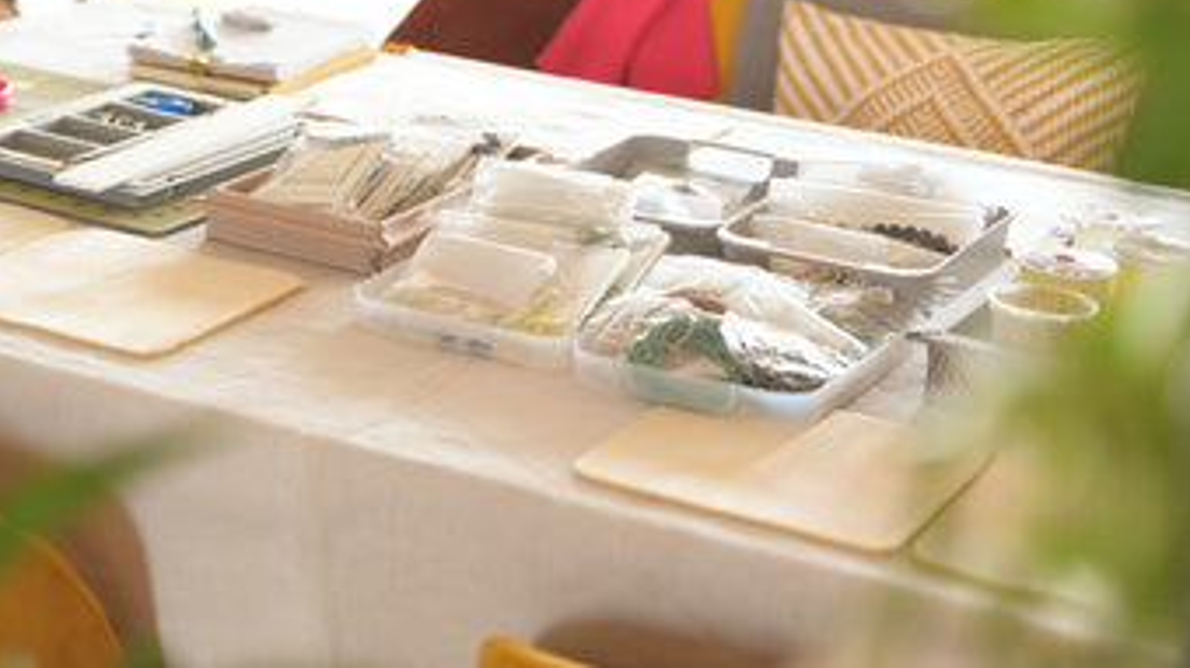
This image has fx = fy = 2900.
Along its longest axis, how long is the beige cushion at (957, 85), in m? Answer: 0.43 meters
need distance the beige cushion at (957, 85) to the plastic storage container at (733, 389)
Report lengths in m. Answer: 1.23 meters
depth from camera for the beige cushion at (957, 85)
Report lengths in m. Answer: 3.54 meters
